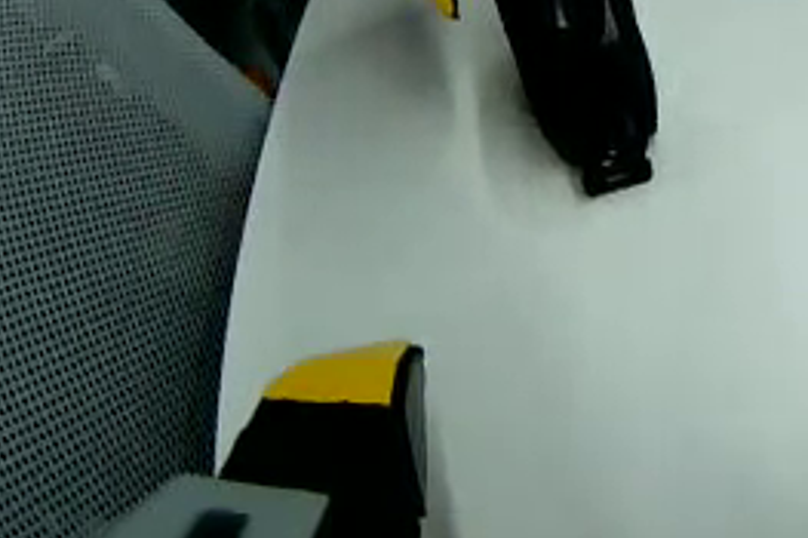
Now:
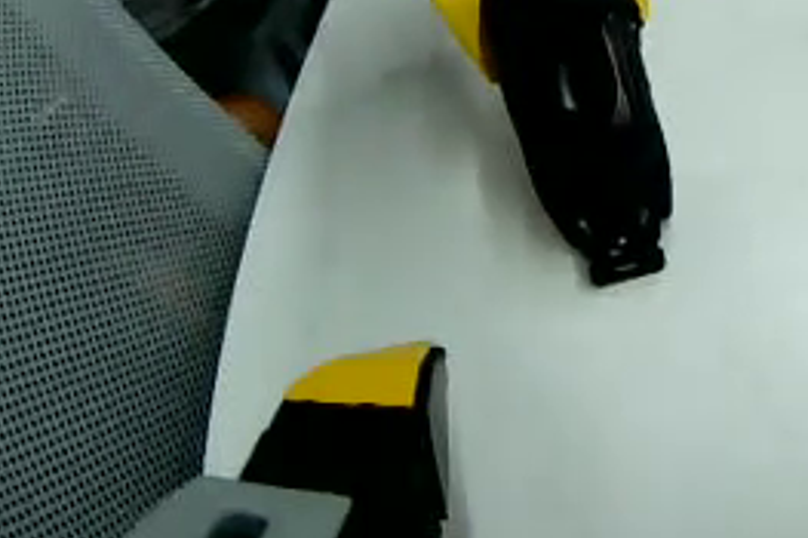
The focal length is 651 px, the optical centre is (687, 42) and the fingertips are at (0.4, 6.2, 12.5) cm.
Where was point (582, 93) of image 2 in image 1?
[573, 14]
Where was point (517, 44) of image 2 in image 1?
out of view
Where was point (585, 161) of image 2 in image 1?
[576, 79]
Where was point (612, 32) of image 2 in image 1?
out of view
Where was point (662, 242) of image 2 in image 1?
[650, 154]
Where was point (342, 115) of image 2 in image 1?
[340, 64]
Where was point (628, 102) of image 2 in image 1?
[616, 25]
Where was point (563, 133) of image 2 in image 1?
[556, 52]
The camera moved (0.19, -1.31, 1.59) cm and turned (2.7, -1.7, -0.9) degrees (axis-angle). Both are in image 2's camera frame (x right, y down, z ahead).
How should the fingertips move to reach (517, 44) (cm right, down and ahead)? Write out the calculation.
In image 1: out of view, so can't triangulate
Depth: about 19.2 cm
Right of the camera = (x - centre x) * depth / focal length = (517 - 687) * 19.2 / 651 = -5.0 cm
Down from the camera = (y - centre y) * depth / focal length = (44 - 42) * 19.2 / 651 = 0.1 cm
From the fingertips = (right, down, depth) - fingertips = (-5.0, 0.1, 19.2) - (0.4, 6.2, 12.5) = (-5.4, -6.1, 6.7) cm
Is that point where the fingertips would close? no
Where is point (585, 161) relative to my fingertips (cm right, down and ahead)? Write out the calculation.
In image 1: (576, 79)
Lens distortion: small
With the camera's turn undone = (576, 79) rotated by (-2.7, 1.7, 0.9) degrees = (595, 108)
Shift in y = 108 - 161 = -53 px
Pixels from centre = 108 - 42 = 66 px
Depth = (focal length * move down - pixels from centre * move ahead) / shift = (651 * (-1.31) - 66 * 1.59) / (-53) = (-852.81 - 104.94) / (-53) = -957.75 / (-53) = 18.1 cm
Right of the camera = (x - centre x) * depth / focal length = (585 - 687) * 18.1 / 651 = -2.8 cm
Down from the camera = (y - centre y) * depth / focal length = (161 - 42) * 18.1 / 651 = 3.3 cm
From the fingertips = (right, down, depth) - fingertips = (-2.8, 3.3, 18.1) - (0.4, 6.2, 12.5) = (-3.2, -2.9, 5.6) cm
Is that point where the fingertips would close? no
